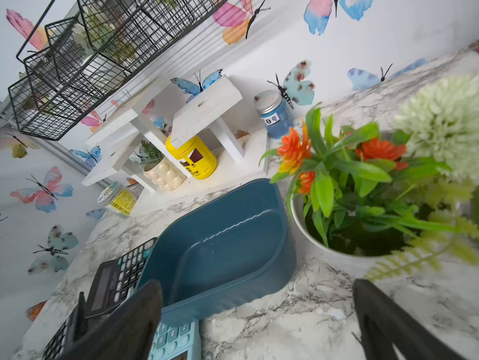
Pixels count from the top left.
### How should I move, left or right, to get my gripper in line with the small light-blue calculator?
Easy: left.

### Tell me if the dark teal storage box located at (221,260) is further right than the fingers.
No.

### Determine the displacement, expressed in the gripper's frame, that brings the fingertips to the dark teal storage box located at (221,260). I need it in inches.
Move 2.2 in to the left, 7.5 in down and 7.7 in forward.

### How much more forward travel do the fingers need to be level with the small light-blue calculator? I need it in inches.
3.6 in ahead.

